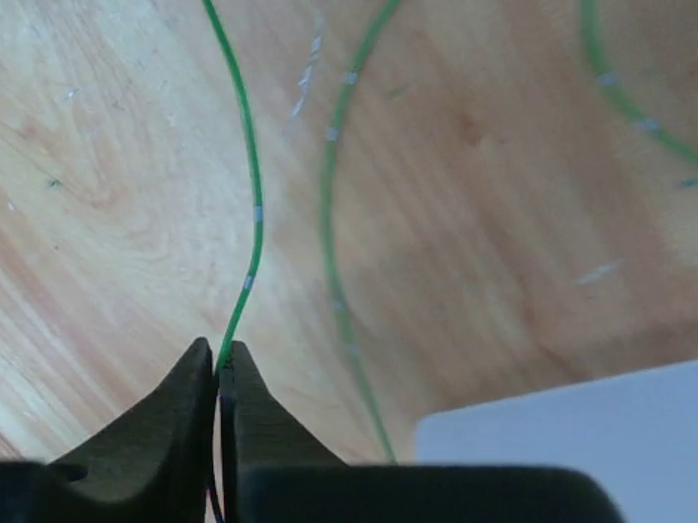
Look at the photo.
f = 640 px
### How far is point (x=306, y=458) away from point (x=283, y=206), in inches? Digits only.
4.2

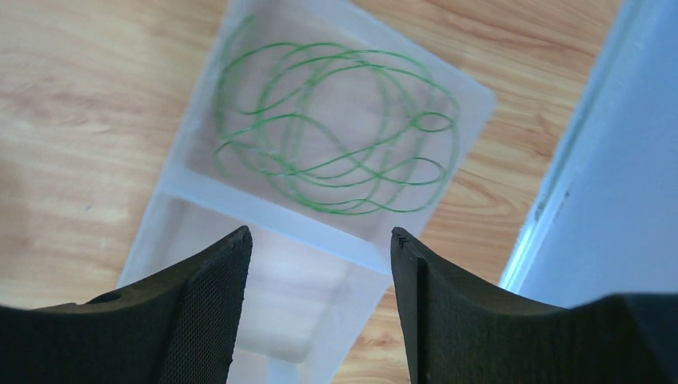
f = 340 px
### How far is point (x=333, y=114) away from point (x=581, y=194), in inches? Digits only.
11.7

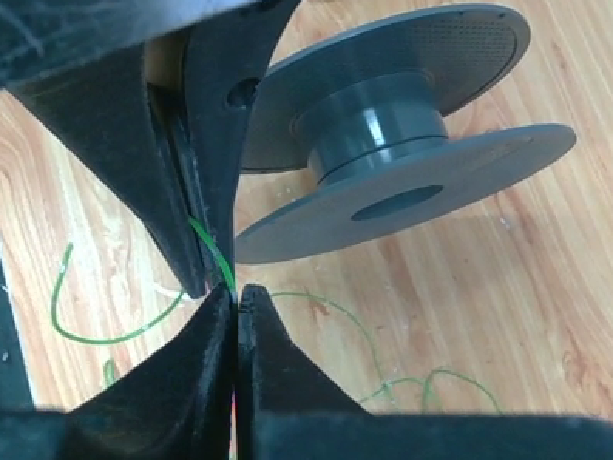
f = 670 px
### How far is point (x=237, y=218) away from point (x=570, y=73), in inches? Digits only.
11.0

